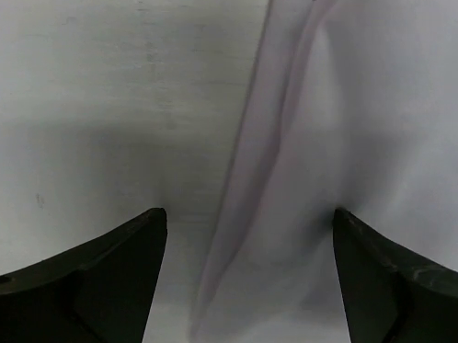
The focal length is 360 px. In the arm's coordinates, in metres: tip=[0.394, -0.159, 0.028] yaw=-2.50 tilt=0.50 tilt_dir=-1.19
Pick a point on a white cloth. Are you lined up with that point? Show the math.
White cloth: pixel (409, 109)
Going straight down, the gripper lands at: (245, 208)
Error right in the image ~ 0.067 m
Error up in the image ~ 0.043 m
Image right, in the arm's axes = (cos(yaw), sin(yaw)) = (cos(-2.50), sin(-2.50)) = (-0.801, -0.598)
Image up, in the arm's axes = (-sin(yaw), cos(yaw)) = (0.598, -0.801)
Move = error right * image right + error up * image up = 0.067 * (-0.801, -0.598) + 0.043 * (0.598, -0.801) = (-0.028, -0.075) m
Target = tip + move = (0.394, -0.159) + (-0.028, -0.075) = (0.366, -0.234) m
Distance to move = sqrt((-0.028)**2 + (-0.075)**2) = 0.080 m
Lined up (within 0.02 m)? 0.080 >= 0.02, so no
